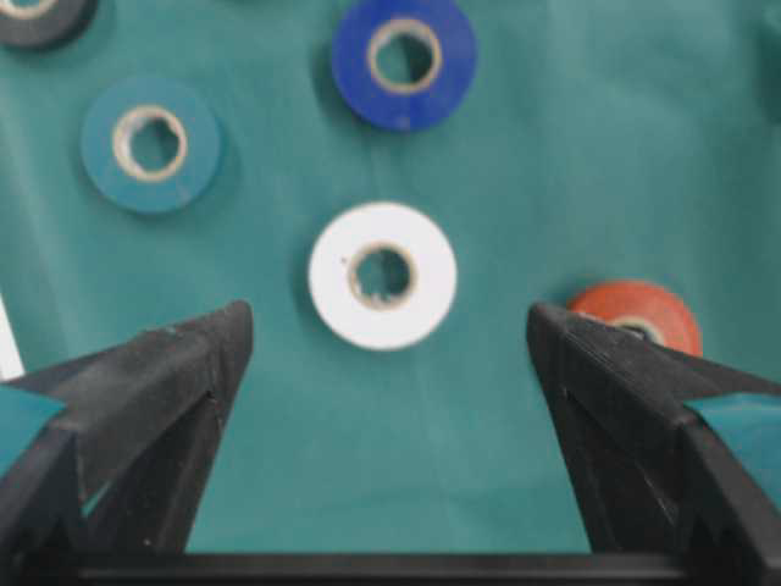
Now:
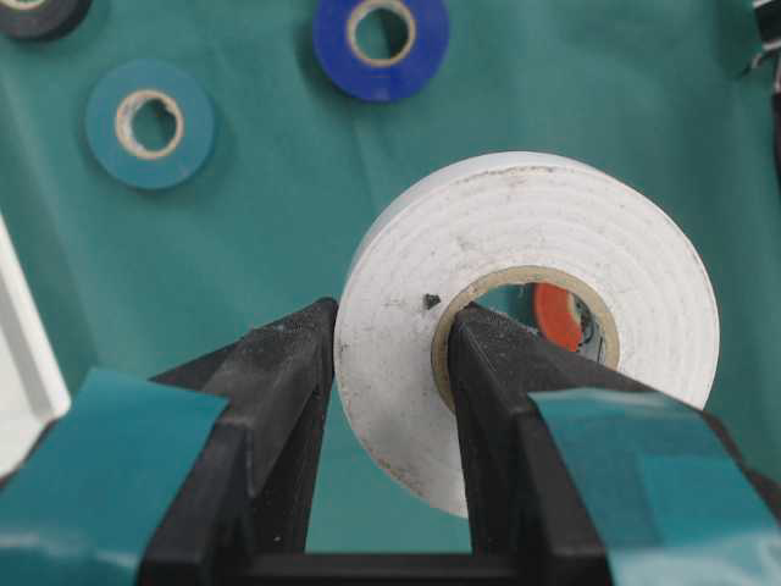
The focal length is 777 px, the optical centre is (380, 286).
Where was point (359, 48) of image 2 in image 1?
[379, 72]
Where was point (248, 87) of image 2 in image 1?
[258, 109]
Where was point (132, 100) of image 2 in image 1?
[132, 118]
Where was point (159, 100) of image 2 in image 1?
[162, 119]
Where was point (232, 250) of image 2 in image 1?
[232, 283]
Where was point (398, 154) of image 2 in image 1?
[416, 187]
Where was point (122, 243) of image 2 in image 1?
[113, 270]
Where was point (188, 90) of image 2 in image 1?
[194, 110]
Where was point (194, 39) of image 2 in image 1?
[203, 56]
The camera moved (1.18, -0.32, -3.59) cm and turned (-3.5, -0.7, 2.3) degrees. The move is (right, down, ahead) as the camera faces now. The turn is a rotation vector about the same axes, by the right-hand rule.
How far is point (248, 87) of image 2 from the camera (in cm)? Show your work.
In image 1: (258, 109)
Lens distortion: small
Without the rotation = (258, 109) rotated by (3.5, 0.7, -2.3) degrees = (258, 64)
Parallax in y = 64 - 87 = -23 px
Pixels from centre = 64 - 286 = -222 px
Depth = (focal length * move down - pixels from centre * move ahead) / parallax = (777 * (-0.32) - (-222) * (-3.59)) / (-23) = (-248.64 - 796.98) / (-23) = -1045.62 / (-23) = 45.5 cm
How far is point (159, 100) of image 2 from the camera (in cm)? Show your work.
In image 1: (162, 119)
Lens distortion: small
Without the rotation = (162, 119) rotated by (3.5, 0.7, -2.3) degrees = (162, 78)
Parallax in y = 78 - 100 = -22 px
Pixels from centre = 78 - 286 = -208 px
Depth = (focal length * move down - pixels from centre * move ahead) / parallax = (777 * (-0.32) - (-208) * (-3.59)) / (-22) = (-248.64 - 746.72) / (-22) = -995.36 / (-22) = 45.2 cm
